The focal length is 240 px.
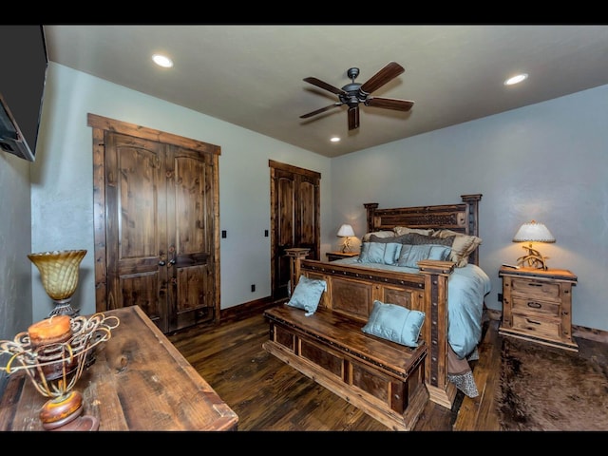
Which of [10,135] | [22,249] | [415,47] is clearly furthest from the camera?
[415,47]

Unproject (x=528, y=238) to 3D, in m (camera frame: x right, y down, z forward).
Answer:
(2.64, 0.13, 2.79)

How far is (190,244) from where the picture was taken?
312 centimetres

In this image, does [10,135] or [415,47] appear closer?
[10,135]

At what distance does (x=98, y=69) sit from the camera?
7.54 feet

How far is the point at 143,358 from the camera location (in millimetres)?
1052

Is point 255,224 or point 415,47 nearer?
point 415,47

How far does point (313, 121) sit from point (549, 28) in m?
2.39

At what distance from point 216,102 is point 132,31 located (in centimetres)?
111

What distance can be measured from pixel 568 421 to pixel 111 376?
2756mm

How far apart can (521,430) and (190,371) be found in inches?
81.3

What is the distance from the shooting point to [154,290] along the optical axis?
283cm

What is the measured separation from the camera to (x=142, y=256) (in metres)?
2.74

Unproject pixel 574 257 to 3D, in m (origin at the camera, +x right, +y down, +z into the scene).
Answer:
(3.26, 0.36, 2.86)

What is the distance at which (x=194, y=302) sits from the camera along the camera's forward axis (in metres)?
3.14

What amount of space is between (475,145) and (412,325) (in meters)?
3.09

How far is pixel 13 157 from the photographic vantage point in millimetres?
1528

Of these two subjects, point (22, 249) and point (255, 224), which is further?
point (255, 224)

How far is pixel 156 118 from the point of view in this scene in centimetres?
283

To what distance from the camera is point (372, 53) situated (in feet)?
6.81

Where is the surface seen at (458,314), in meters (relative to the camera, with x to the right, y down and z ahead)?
(1.30, 0.73, 2.00)

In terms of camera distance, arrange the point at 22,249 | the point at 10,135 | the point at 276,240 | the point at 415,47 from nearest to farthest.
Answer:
the point at 10,135 < the point at 22,249 < the point at 415,47 < the point at 276,240

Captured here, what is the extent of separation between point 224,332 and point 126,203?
192 centimetres
